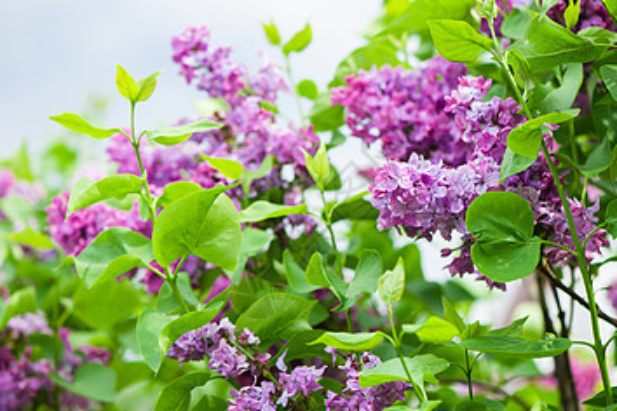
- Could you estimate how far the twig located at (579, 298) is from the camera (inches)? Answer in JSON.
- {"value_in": 39}
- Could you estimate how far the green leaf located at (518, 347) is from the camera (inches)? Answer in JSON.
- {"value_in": 33}
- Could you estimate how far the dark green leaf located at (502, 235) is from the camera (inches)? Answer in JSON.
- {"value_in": 34}
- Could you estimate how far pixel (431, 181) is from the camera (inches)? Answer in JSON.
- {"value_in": 35}
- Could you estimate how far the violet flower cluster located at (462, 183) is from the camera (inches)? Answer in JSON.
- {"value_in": 35}
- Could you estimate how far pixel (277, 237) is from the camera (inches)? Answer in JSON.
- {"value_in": 46}
